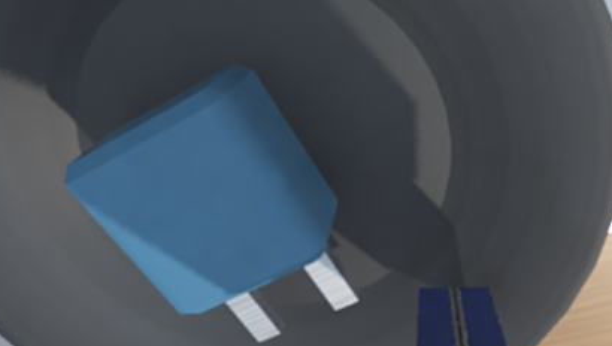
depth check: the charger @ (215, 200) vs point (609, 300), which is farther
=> point (609, 300)
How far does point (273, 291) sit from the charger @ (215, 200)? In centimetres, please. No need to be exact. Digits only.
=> 5
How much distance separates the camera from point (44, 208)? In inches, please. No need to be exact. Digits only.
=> 6
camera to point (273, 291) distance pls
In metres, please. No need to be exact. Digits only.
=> 0.15
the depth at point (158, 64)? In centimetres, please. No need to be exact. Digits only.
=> 12
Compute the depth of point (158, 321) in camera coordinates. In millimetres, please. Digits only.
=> 150
